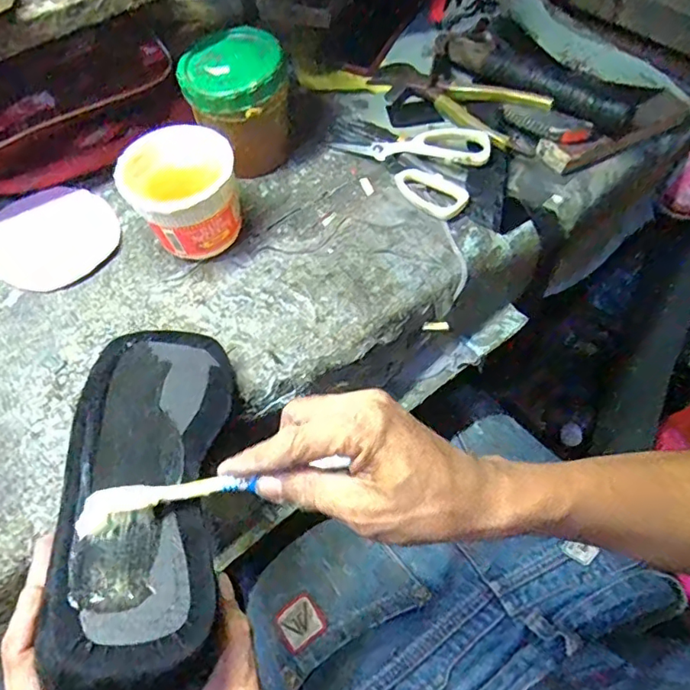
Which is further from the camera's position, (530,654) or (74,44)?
(74,44)

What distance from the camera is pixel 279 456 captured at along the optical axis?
0.295m

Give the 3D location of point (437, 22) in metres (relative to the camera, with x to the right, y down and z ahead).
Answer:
(0.113, -0.393, 0.665)

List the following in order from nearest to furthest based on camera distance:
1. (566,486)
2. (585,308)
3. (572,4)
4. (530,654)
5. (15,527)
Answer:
1. (566,486)
2. (15,527)
3. (530,654)
4. (572,4)
5. (585,308)

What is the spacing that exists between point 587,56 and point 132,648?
742 mm

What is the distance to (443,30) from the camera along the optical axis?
65.6cm

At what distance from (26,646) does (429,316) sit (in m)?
0.377

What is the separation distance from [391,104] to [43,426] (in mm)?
474

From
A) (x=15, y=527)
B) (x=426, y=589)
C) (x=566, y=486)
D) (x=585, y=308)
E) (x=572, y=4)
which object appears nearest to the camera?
(x=566, y=486)

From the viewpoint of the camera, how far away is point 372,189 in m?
0.541

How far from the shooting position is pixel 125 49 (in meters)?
0.564

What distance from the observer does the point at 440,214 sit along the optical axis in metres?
0.523

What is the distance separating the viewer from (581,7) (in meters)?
0.764

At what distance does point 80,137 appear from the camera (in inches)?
21.15

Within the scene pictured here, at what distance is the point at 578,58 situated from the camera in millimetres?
651

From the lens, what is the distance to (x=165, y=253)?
499 mm

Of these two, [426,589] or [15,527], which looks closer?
[15,527]

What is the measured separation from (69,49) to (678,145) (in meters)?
0.649

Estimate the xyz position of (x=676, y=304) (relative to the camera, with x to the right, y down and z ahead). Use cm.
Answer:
(53.9, -6.5, 88.7)

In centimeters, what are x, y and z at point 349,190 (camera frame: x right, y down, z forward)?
(0.4, -15.3, 53.9)

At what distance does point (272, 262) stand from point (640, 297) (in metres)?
0.717

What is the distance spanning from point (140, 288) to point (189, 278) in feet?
0.144
